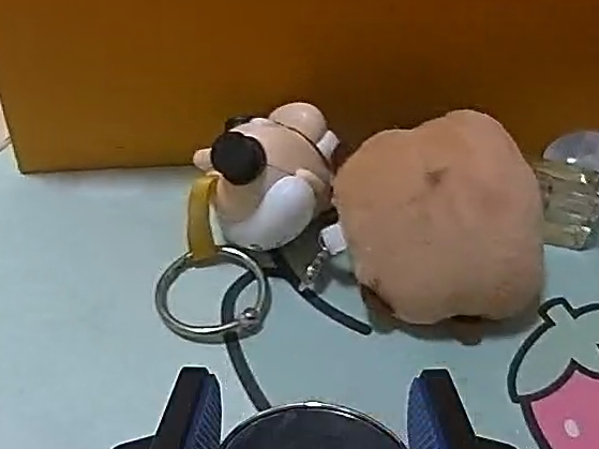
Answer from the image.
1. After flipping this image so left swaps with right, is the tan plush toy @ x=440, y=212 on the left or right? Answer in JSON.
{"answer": "left"}
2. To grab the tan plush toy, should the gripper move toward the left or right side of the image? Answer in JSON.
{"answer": "right"}
